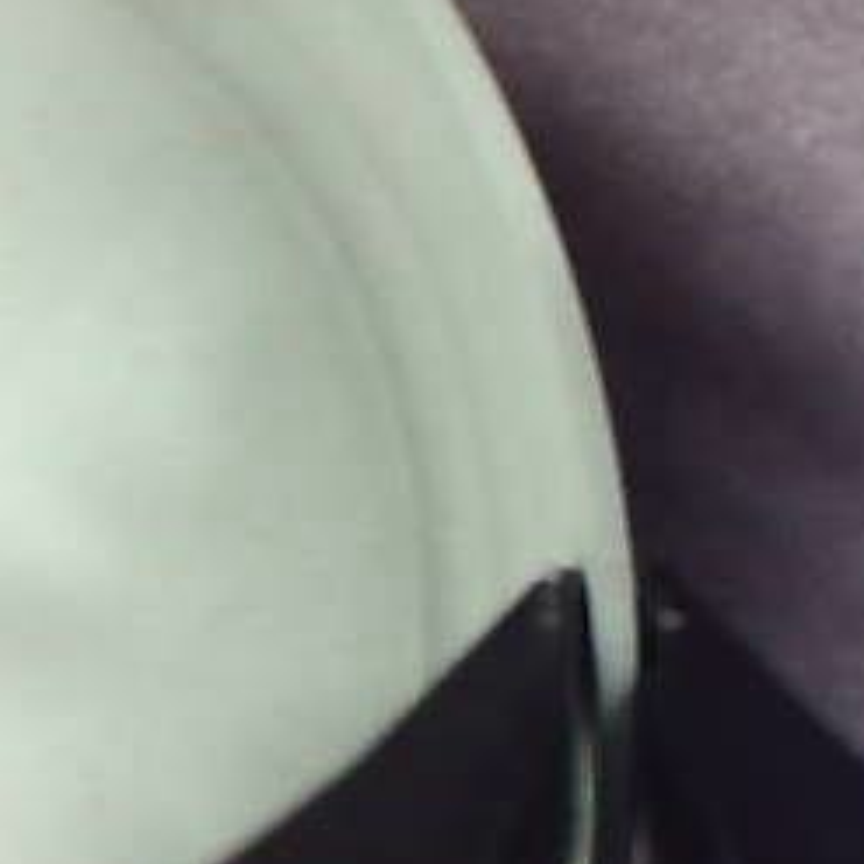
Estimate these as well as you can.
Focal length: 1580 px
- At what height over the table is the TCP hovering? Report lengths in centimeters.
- 4.5 centimetres
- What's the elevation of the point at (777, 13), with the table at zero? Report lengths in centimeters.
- 0.0 centimetres
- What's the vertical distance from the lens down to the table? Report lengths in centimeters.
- 17.7 centimetres
